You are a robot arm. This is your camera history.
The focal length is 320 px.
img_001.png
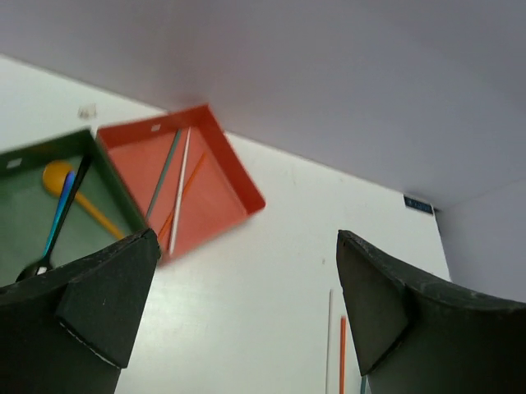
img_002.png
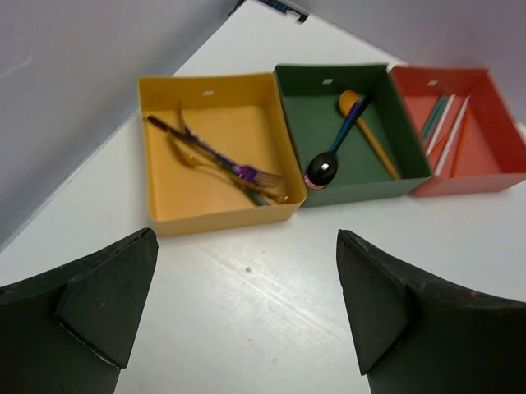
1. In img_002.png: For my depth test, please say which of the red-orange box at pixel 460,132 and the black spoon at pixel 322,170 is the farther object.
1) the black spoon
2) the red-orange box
2)
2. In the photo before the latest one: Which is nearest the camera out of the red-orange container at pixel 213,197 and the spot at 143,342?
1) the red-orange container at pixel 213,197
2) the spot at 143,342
2)
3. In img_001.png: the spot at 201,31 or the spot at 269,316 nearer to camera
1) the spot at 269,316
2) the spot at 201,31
2)
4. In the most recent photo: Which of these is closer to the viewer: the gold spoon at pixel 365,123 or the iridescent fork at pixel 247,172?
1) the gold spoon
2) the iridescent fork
2)
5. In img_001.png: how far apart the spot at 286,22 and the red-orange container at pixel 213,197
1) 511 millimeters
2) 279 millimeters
2)
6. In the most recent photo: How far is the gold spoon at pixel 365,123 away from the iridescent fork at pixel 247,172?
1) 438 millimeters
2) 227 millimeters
2)
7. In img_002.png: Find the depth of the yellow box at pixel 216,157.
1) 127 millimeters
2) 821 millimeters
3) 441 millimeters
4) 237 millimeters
3)
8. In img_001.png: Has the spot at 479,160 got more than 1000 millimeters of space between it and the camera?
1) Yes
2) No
2)
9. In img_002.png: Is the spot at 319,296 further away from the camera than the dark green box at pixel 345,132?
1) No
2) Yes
1)
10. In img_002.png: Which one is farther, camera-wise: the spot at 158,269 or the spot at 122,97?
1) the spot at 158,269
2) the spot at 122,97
2)
